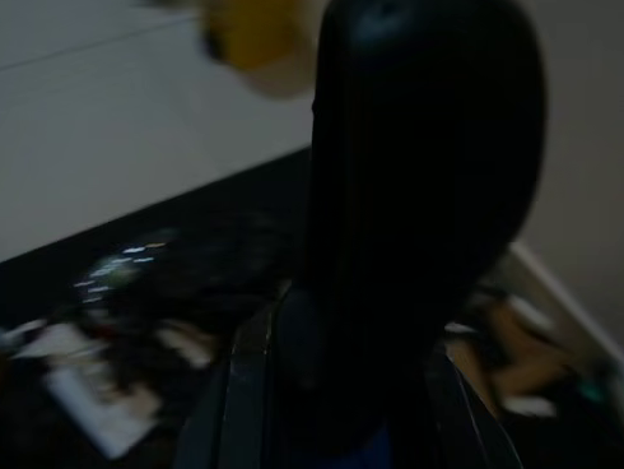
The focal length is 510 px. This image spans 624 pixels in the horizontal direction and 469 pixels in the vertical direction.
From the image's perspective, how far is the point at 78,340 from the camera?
696 mm

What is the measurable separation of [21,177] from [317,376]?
944 millimetres

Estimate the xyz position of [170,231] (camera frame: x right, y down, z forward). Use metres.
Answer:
(-0.231, -0.004, 0.817)

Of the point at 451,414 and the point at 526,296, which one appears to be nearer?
the point at 451,414

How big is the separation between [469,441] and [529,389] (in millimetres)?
785

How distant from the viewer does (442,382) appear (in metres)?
0.075

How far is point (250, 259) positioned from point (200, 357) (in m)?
0.158

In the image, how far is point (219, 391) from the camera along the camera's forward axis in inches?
2.83

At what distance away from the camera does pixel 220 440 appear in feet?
0.215

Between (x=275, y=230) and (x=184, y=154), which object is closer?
(x=275, y=230)

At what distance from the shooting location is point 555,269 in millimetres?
793

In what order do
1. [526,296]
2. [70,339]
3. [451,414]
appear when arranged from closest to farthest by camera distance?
[451,414] < [70,339] < [526,296]

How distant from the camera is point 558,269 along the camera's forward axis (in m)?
0.789

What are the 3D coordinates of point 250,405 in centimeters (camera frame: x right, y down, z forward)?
(-0.9, 2.4, 7.0)

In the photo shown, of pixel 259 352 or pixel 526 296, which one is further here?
pixel 526 296

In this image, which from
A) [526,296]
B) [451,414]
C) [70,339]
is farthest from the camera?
[526,296]

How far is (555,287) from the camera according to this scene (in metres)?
0.798

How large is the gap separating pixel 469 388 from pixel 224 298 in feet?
2.093

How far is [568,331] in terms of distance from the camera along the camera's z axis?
0.791 metres

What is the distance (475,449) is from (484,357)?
2.563 ft

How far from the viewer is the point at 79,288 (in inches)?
28.84

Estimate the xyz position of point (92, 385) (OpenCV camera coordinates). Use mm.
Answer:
(-296, 203, 657)

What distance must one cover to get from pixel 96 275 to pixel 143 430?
239 mm
